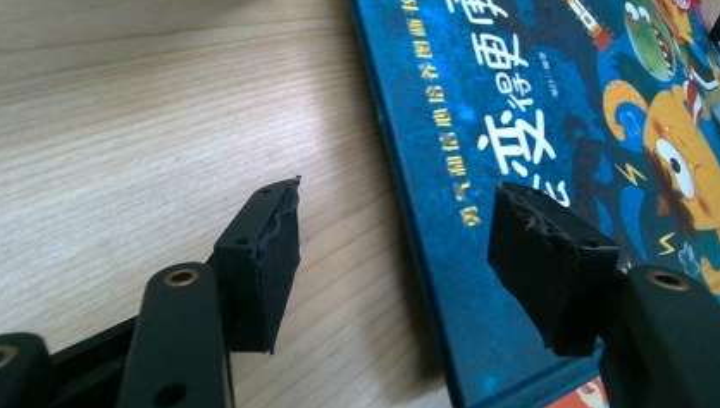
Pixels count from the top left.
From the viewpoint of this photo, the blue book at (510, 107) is 0.156 metres away.
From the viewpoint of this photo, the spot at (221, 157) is 0.127 metres away.
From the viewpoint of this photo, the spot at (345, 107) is 0.153 metres away.
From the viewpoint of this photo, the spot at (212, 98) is 0.130 metres away.
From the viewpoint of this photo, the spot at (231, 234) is 0.075 metres away.
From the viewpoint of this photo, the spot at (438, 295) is 0.110 metres away.
